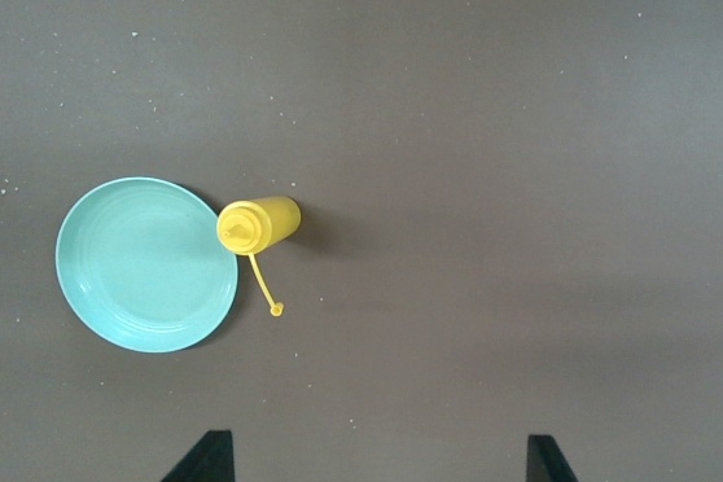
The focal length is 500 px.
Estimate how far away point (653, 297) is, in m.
0.602
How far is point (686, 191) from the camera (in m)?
0.579
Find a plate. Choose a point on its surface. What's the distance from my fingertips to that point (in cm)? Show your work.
Where the fingertips would meet: pixel (385, 445), depth: about 16.4 cm
Plate: pixel (148, 276), depth: about 57.3 cm
Forward = object depth - fingertip depth = 57.3 - 16.4 = 40.9 cm
Right of the fingertips: about -29.9 cm
Down from the fingertips: about -4.4 cm
Straight-line distance = sqrt(forward^2 + right^2 + down^2) = sqrt(40.9^2 + (-29.9)^2 + (-4.4)^2) = 50.9 cm
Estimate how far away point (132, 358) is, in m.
0.597
